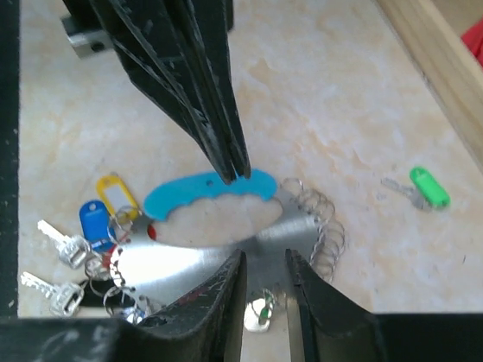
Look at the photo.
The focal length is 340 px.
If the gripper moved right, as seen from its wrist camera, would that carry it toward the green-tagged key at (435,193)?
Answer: Yes
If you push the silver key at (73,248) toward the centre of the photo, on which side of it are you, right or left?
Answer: Left
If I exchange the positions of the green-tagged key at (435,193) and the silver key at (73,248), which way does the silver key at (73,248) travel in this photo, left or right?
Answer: Right
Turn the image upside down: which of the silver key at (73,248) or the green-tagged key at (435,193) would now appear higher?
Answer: The silver key
